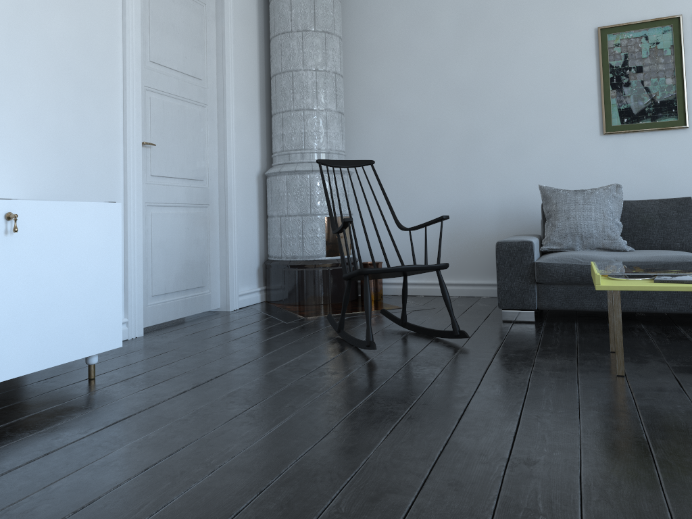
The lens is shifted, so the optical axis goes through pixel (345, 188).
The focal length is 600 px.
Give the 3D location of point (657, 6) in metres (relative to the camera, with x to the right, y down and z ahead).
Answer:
(2.27, -1.33, 4.35)

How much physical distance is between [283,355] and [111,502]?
1471mm

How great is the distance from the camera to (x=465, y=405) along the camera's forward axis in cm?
198

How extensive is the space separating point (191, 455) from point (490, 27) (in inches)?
160

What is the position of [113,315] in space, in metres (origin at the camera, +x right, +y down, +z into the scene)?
(-0.97, 0.53, 2.48)

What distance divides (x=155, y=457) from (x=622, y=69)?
4.13 meters

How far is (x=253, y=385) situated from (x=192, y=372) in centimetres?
37

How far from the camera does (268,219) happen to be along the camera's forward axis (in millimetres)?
4789

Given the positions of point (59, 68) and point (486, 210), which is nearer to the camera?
point (59, 68)

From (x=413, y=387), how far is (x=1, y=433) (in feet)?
4.49

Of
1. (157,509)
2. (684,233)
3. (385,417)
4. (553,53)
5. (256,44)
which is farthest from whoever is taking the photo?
(256,44)

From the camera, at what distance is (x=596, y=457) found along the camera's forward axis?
1527 millimetres

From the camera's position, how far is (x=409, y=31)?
502 cm

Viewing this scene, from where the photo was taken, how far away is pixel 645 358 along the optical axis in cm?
255

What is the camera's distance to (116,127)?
11.0 ft

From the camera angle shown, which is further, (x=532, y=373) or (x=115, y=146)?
(x=115, y=146)

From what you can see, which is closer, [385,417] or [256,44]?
[385,417]

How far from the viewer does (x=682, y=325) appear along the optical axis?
328 cm

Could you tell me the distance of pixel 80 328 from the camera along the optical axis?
2314mm

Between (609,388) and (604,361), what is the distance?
1.39ft

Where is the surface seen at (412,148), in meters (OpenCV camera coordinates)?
(0.56, -0.34, 4.96)

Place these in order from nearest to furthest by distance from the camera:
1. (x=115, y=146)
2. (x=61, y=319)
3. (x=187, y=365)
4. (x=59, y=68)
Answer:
(x=61, y=319), (x=187, y=365), (x=59, y=68), (x=115, y=146)

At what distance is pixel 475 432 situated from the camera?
1730 mm
